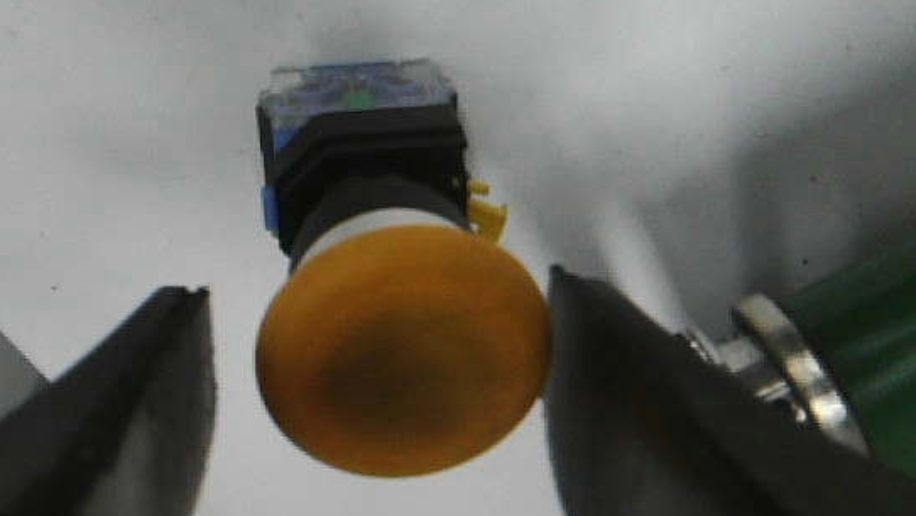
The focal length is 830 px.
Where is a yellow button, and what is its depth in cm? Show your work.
Pixel: (403, 356)
Endpoints: (257, 350), (550, 350)
Size in pixels = 550 − 257 = 293 px
Physical size ≈ 3.8 cm
Distance from the camera = focal length × physical size / size in pixels = 830 × 3.8 / 293 = 10.8 cm
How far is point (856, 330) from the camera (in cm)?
12.4
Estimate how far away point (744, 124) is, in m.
0.18
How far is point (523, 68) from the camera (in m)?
0.17
